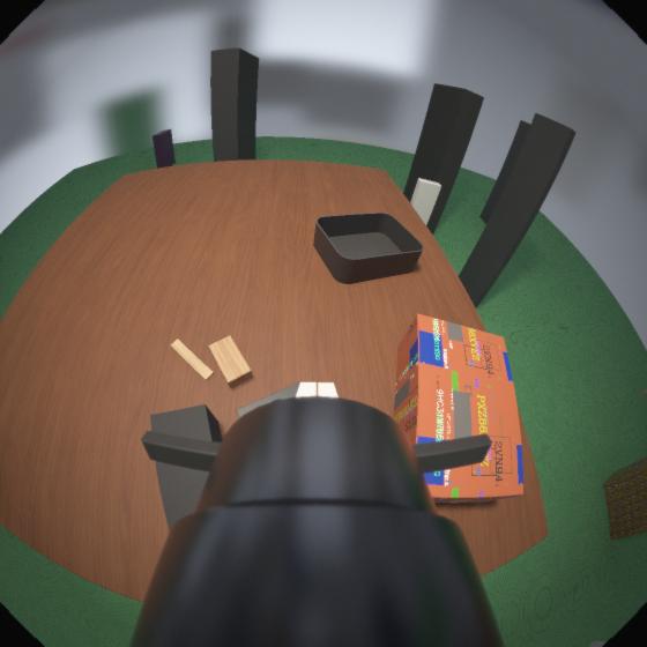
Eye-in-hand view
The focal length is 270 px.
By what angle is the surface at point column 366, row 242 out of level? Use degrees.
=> 0 deg
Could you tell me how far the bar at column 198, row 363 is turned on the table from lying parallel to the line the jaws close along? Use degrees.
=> 35 deg
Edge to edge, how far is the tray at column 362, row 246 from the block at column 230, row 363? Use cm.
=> 18.2 centimeters
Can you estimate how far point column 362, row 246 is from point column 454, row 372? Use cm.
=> 29.7 centimeters
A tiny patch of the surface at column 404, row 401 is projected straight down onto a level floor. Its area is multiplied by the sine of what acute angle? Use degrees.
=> 0 deg
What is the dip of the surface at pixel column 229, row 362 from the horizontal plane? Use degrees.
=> 0 deg
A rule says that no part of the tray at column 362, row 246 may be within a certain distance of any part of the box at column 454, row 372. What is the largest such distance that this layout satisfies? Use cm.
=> 12.3 centimeters
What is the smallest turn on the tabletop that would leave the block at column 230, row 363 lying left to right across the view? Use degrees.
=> 53 deg
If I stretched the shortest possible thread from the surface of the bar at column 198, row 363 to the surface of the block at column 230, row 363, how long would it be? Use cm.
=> 0.8 centimeters
